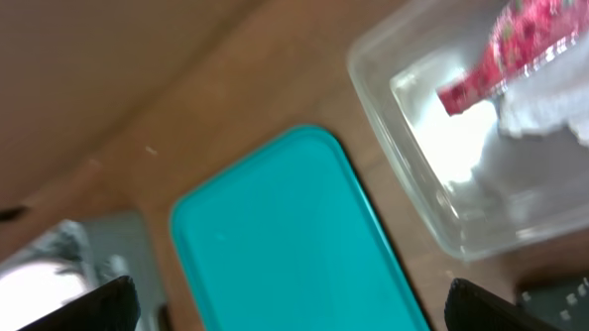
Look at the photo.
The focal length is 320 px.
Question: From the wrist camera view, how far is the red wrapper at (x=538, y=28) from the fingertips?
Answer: The fingertips are 0.294m from the red wrapper at (x=538, y=28).

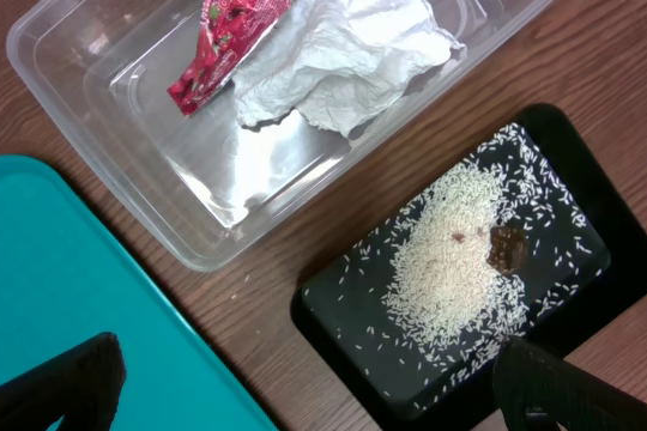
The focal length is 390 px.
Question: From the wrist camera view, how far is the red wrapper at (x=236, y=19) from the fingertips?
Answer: The fingertips are 0.265m from the red wrapper at (x=236, y=19).

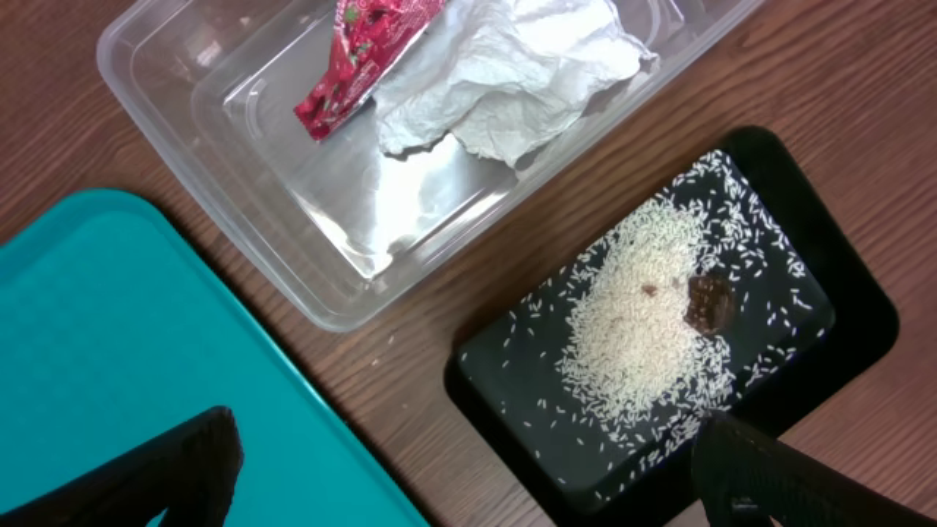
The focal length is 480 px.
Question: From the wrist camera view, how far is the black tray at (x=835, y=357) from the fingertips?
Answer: The fingertips are 0.371m from the black tray at (x=835, y=357).

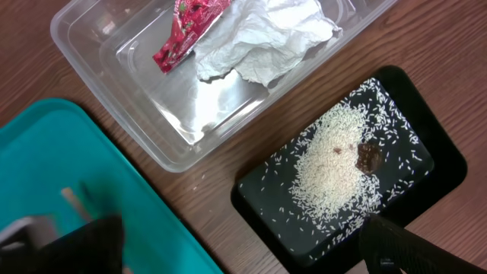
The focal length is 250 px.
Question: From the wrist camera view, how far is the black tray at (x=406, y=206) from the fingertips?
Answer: The fingertips are 0.349m from the black tray at (x=406, y=206).

